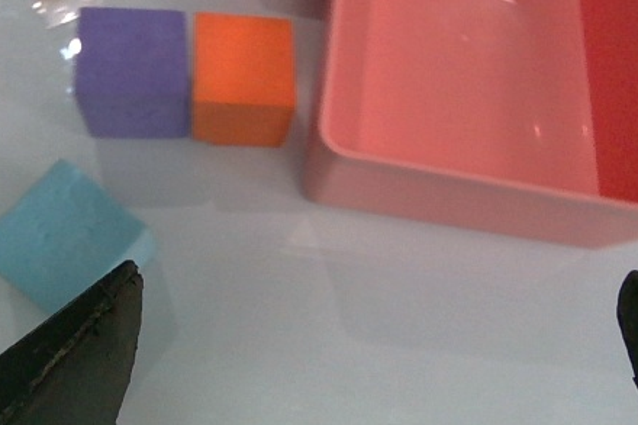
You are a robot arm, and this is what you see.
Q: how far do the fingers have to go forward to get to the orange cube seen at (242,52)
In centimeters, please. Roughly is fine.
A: 25
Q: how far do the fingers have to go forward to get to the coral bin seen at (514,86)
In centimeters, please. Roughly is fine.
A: 35
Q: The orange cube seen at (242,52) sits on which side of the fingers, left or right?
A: left
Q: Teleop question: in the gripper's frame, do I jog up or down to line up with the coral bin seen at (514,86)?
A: down
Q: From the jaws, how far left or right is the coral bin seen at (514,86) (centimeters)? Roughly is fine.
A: right by 13
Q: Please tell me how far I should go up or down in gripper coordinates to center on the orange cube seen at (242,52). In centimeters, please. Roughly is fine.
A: down by 5
